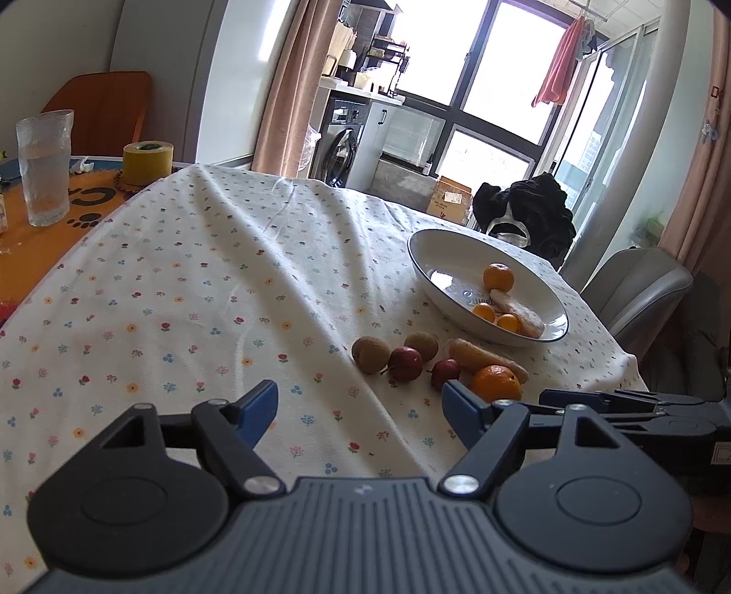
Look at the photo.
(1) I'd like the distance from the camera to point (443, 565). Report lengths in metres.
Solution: Approximately 0.039 m
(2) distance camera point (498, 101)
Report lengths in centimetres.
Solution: Approximately 228.8 cm
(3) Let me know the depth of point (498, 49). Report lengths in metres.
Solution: Approximately 2.030 m
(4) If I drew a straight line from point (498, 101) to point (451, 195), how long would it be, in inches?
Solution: Approximately 38.5 in
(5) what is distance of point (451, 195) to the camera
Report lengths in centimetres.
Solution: Approximately 244.7 cm
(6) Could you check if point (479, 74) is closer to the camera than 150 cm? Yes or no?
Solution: No
